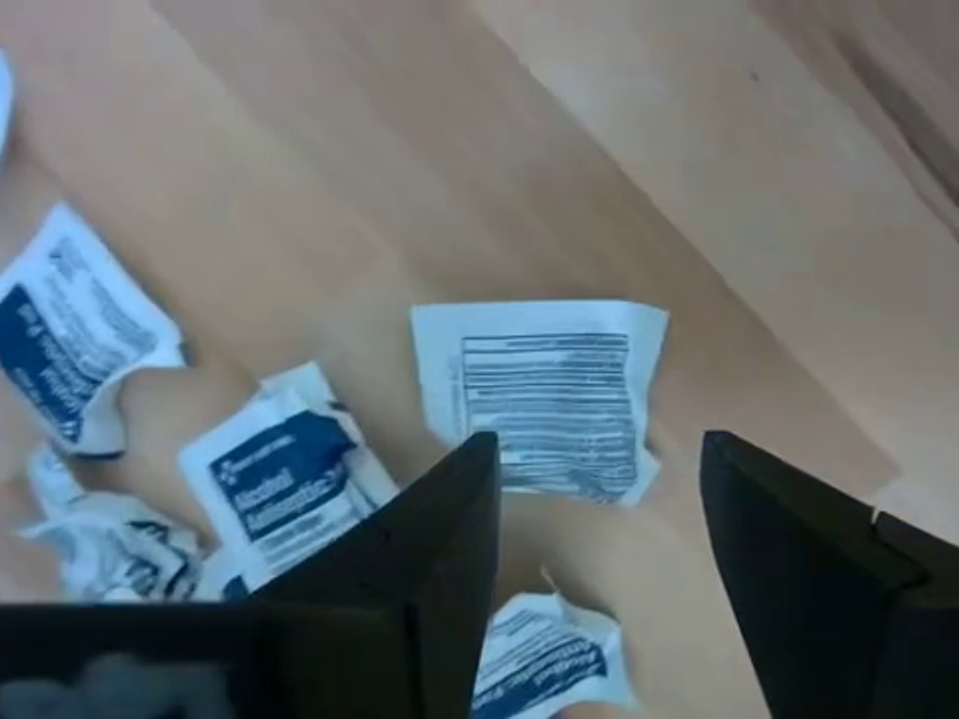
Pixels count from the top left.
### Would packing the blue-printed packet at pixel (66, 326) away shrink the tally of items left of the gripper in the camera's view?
Yes.

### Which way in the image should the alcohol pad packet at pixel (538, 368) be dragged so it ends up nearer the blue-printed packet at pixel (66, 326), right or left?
Left.

